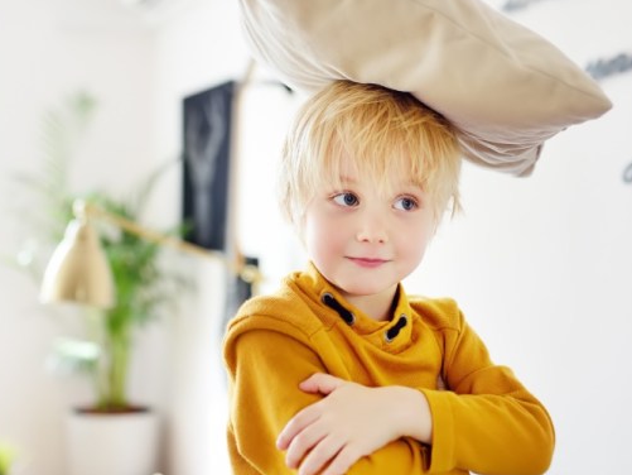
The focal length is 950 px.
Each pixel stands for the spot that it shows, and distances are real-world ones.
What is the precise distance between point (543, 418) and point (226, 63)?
103 inches

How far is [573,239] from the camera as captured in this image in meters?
1.75

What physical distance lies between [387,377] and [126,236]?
282 centimetres

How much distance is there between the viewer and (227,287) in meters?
3.17

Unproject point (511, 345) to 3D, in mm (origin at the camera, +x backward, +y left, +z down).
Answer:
(-1933, -401, 221)

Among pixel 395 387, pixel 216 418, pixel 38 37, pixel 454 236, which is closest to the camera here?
pixel 395 387

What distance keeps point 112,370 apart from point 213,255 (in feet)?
4.66

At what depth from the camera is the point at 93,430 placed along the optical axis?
373 centimetres

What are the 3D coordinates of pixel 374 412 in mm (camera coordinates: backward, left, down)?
(-844, -52, 155)

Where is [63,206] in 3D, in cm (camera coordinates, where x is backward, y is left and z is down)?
(-379, 99, -12)

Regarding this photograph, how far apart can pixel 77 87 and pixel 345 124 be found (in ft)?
11.3

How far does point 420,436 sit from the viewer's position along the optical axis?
0.87 m

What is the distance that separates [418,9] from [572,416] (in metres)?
1.11

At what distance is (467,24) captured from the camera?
2.93ft

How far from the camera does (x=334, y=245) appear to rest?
0.95 m

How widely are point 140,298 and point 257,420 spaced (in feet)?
9.65

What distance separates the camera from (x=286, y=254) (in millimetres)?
2859

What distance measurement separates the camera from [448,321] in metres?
1.06

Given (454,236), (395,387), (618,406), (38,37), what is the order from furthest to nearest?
(38,37) > (454,236) > (618,406) > (395,387)

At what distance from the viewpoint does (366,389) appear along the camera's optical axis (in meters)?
0.86

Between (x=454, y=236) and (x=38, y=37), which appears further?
(x=38, y=37)

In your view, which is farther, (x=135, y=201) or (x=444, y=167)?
(x=135, y=201)

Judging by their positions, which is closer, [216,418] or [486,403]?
[486,403]
